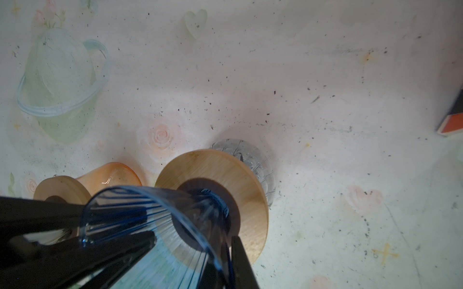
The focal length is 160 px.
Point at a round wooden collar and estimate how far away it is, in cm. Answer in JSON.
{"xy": [201, 169], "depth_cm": 12.4}
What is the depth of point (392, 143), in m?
0.177
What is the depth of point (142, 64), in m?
0.252
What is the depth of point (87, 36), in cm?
27.4
